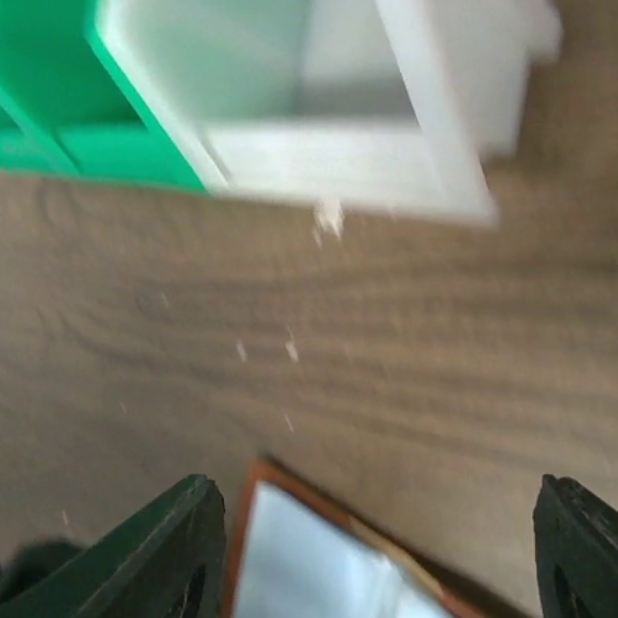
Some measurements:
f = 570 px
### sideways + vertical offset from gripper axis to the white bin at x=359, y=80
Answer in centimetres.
Left by 0.8 centimetres, then up by 5.8 centimetres.

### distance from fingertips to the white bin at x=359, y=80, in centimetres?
16.7 centimetres.

